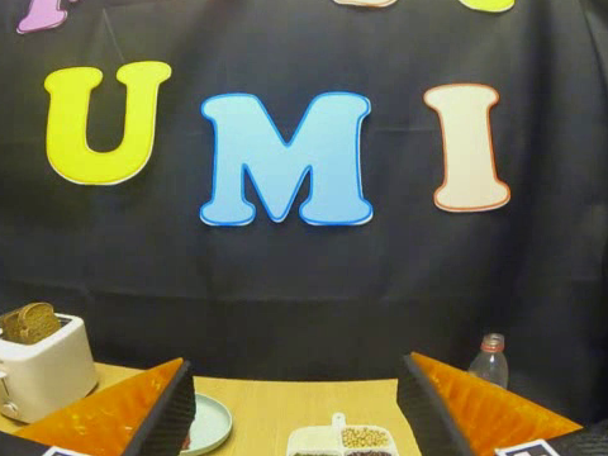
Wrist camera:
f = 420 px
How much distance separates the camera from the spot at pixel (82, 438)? 82 millimetres
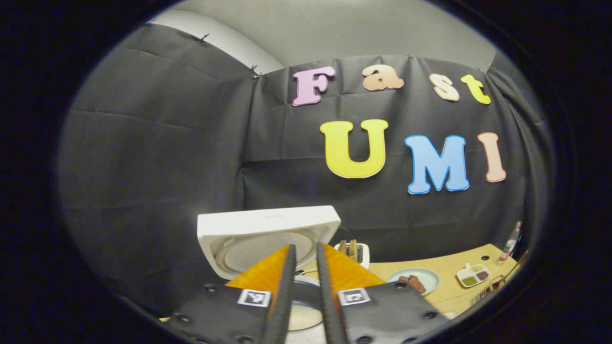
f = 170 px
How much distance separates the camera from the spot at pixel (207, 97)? 805 millimetres
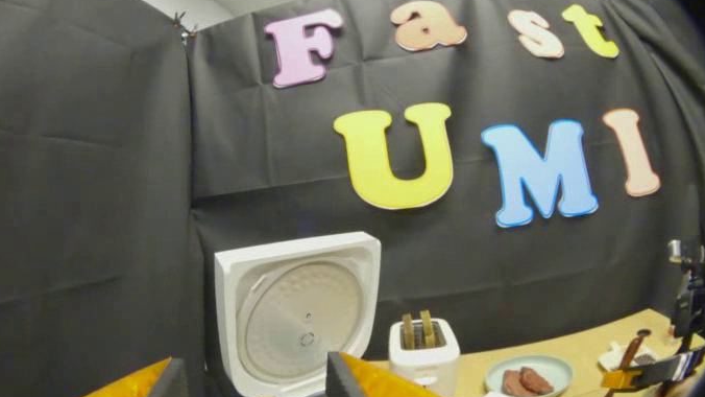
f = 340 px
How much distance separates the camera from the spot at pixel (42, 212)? 491 millimetres
